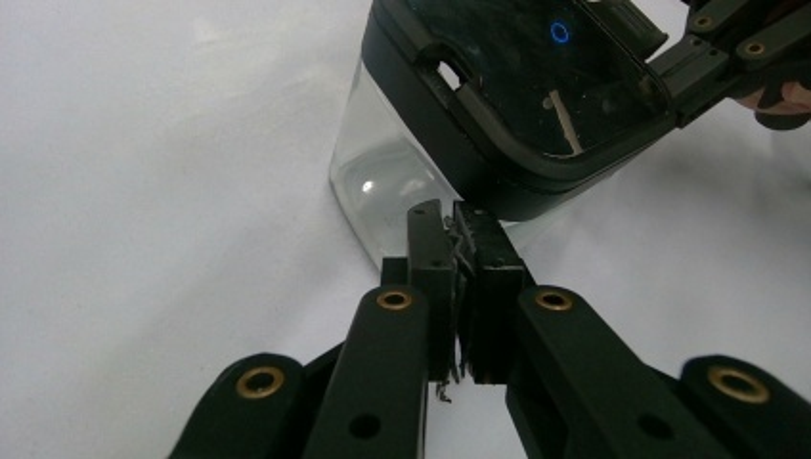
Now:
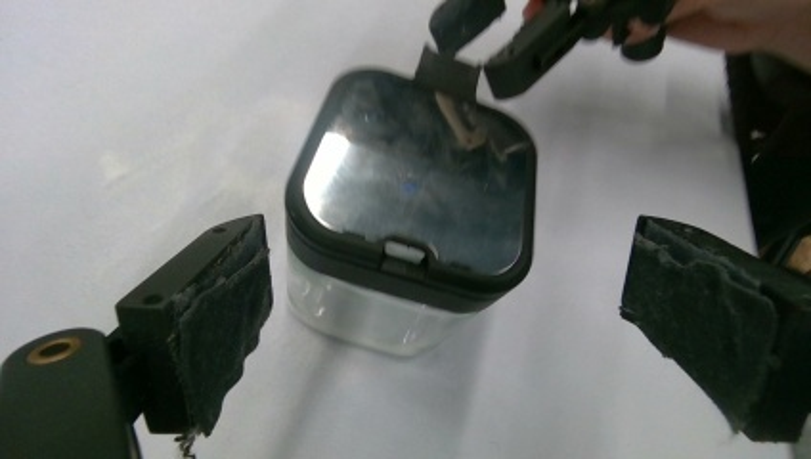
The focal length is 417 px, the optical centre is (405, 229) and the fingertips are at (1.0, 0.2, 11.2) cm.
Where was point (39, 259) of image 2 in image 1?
[118, 92]
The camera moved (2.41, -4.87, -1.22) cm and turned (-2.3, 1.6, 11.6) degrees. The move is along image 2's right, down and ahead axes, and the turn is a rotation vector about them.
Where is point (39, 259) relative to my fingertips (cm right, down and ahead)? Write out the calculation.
Match in image 1: (118, 92)
Lens distortion: small
Without the rotation = (118, 92) rotated by (2.3, -1.6, -11.6) degrees = (73, 134)
Shift in y = 134 - 259 = -125 px
Pixels from centre = 134 - 229 = -95 px
Depth = (focal length * move down - pixels from centre * move ahead) / shift = (417 * (-4.87) - (-95) * (-1.22)) / (-125) = (-2030.79 - 115.9) / (-125) = -2146.69 / (-125) = 17.2 cm
Right of the camera ~ -15.3 cm
Down from the camera ~ 1.2 cm
From the fingertips = (right, down, depth) - fingertips = (-15.3, 1.2, 17.2) - (1.0, 0.2, 11.2) = (-16.3, 1.0, 6.0) cm
Between the fingers? no
